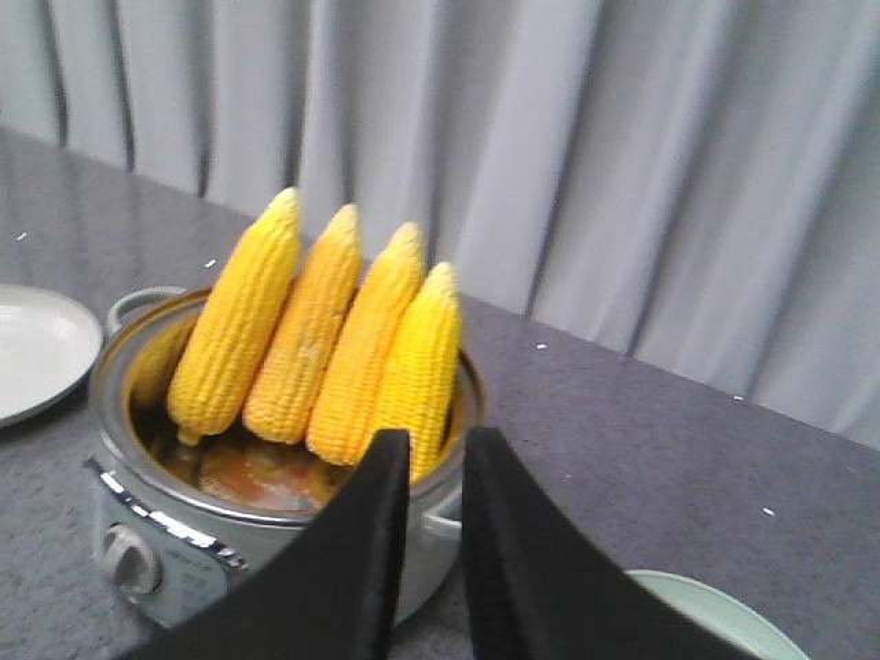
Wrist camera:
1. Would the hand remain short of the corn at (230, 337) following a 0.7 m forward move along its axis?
no
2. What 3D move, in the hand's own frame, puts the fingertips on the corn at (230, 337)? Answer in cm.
left: 13.2, down: 10.5 and forward: 30.9
